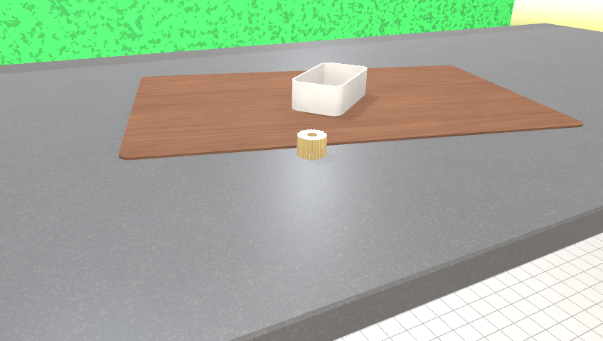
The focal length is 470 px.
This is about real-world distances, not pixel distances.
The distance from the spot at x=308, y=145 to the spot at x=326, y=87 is 12.3 cm.
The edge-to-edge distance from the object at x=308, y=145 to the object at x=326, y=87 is 9.4 cm.
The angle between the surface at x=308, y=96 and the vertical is 0 degrees.
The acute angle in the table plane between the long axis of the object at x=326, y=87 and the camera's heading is 23 degrees.
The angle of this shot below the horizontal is 25 degrees.
